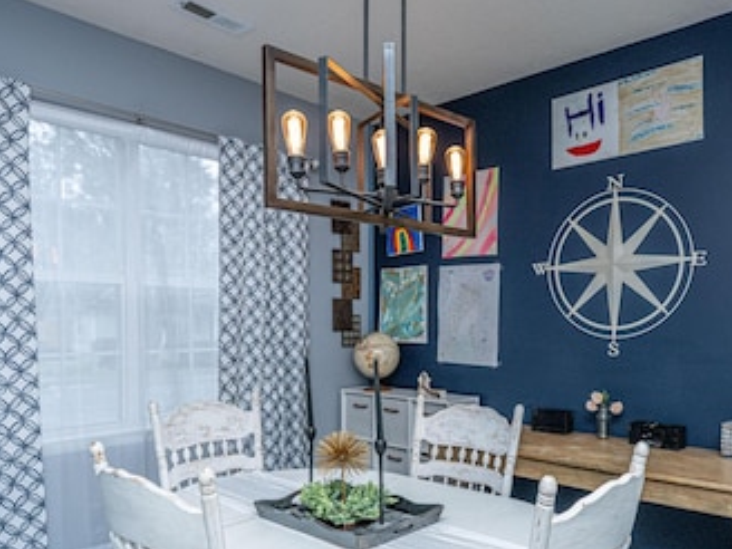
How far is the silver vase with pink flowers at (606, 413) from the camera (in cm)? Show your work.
Endpoints: (621, 400), (598, 437)
Physical size ≈ 21.8 cm
Size in pixels = √((621 - 598)² + (437 - 400)²) = 44 px
Focal length ≈ 610 px
Distance = focal length × physical size / size in pixels = 610 × 21.8 / 44 = 302.2 cm
